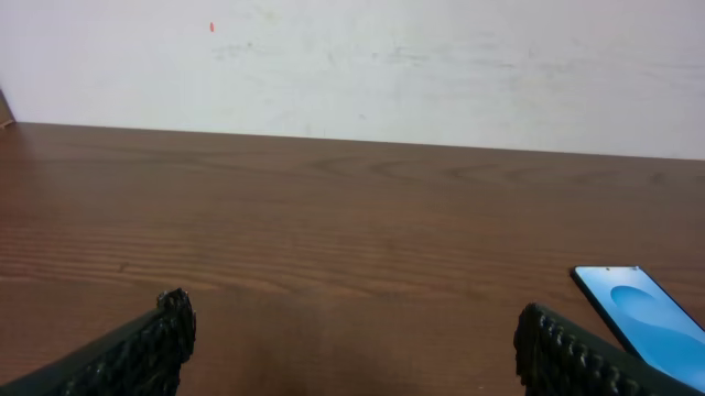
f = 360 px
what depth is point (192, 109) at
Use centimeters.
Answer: 59.4 centimeters
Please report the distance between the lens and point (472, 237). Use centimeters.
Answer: 40.7 centimeters
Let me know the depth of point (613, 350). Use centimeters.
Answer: 7.0 centimeters
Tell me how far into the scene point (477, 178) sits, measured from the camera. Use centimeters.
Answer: 52.9 centimeters
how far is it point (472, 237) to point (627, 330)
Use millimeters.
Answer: 160 millimeters
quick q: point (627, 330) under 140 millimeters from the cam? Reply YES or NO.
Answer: NO
